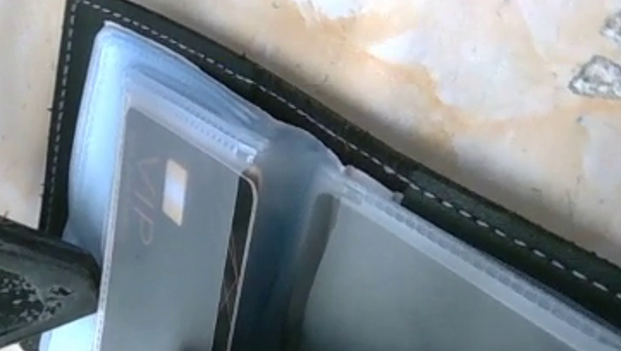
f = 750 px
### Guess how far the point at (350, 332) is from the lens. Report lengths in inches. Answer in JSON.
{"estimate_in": 5.2}

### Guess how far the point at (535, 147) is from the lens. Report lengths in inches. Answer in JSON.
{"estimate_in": 4.7}

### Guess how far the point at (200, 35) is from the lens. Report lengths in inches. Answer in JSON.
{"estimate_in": 6.4}

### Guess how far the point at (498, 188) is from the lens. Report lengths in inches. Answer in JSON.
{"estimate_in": 4.8}

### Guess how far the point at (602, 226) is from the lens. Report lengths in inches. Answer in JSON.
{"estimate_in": 4.4}

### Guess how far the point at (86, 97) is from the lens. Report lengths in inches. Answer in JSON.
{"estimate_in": 6.8}

